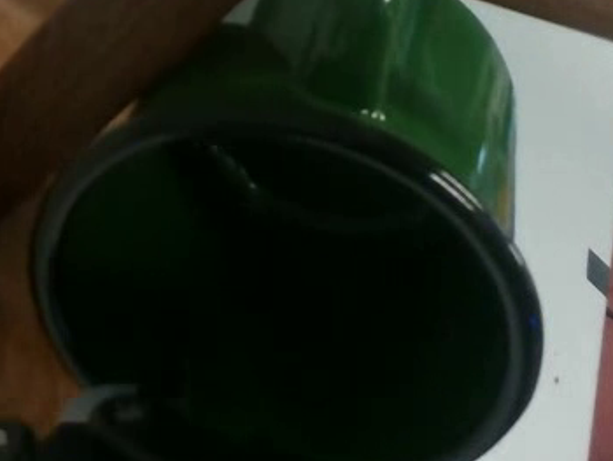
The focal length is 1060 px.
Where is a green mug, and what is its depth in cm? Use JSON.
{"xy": [282, 255], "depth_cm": 25.3}
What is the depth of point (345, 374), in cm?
23.1
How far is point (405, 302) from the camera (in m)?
0.234
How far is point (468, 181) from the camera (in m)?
0.179
